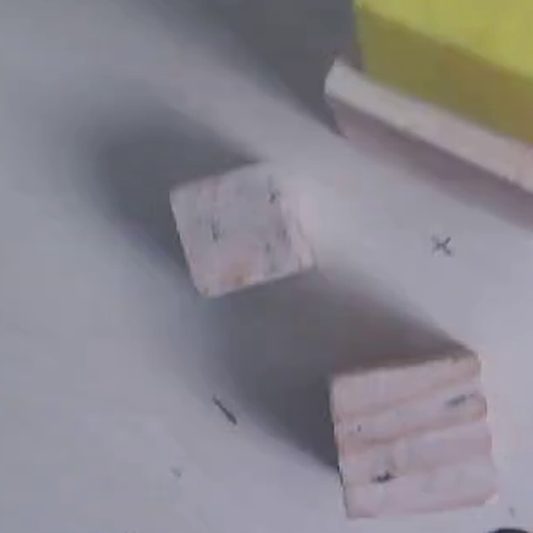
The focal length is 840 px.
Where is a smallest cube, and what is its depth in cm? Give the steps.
Position in the image: (240, 230)
Opposite edges: (184, 245), (297, 212)
Apparent span = √((297 - 184)² + (245 - 212)²) = 118 px
Physical span ≈ 4.0 cm
Depth = focal length × physical span / apparent span = 840 × 4.0 / 118 = 28.5 cm
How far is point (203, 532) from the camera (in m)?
0.336
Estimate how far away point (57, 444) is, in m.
0.343
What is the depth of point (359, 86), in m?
0.238
